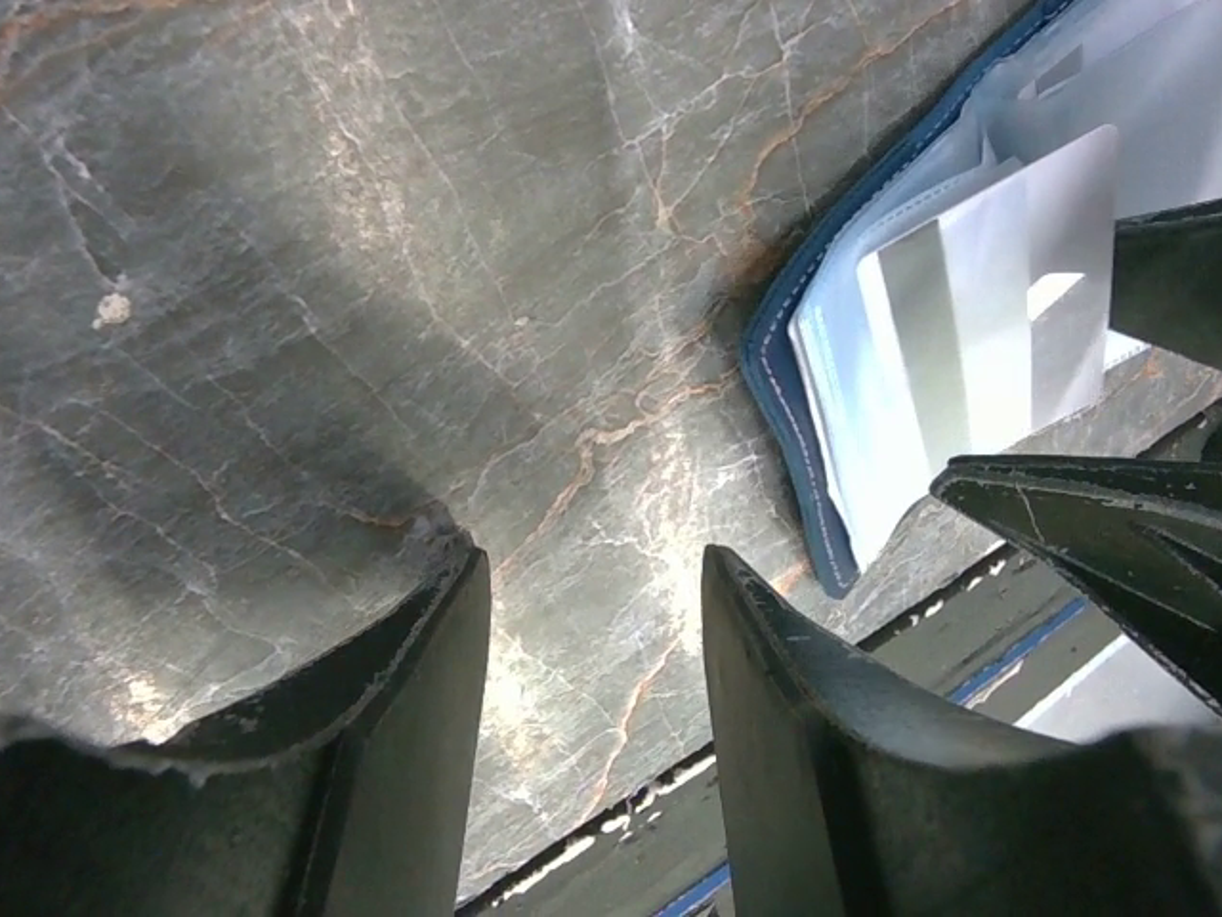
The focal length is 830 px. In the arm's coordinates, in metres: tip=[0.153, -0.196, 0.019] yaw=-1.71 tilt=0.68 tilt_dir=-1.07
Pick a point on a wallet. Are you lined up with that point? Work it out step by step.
Wallet: pixel (1127, 65)
Going straight down, the gripper lands at: (554, 529)
Error right in the picture ≈ 0.137 m
Error up in the picture ≈ 0.078 m
Picture right, in the arm's axes = (cos(yaw), sin(yaw)) = (cos(-1.71), sin(-1.71)) = (-0.139, -0.990)
Picture up, in the arm's axes = (-sin(yaw), cos(yaw)) = (0.990, -0.139)
Move = error right · picture right + error up · picture up = 0.137 · (-0.139, -0.990) + 0.078 · (0.990, -0.139) = (0.058, -0.146) m
Goal = tip + move = (0.153, -0.196) + (0.058, -0.146) = (0.211, -0.342) m
Length of the move = √(0.058² + (-0.146)²) = 0.157 m
Lined up (within 0.02 m)? 0.157 ≥ 0.02, so no
